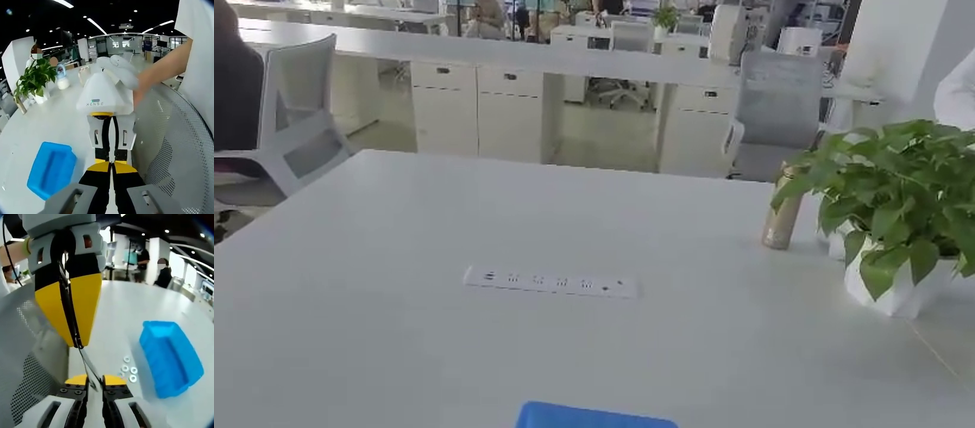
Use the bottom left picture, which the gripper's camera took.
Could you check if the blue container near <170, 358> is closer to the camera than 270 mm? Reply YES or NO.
YES

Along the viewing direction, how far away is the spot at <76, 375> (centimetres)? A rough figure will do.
approximately 14 cm

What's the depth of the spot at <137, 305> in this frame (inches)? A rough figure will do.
approximately 15 in

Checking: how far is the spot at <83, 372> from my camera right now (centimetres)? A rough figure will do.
approximately 15 cm

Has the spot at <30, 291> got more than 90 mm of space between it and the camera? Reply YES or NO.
YES

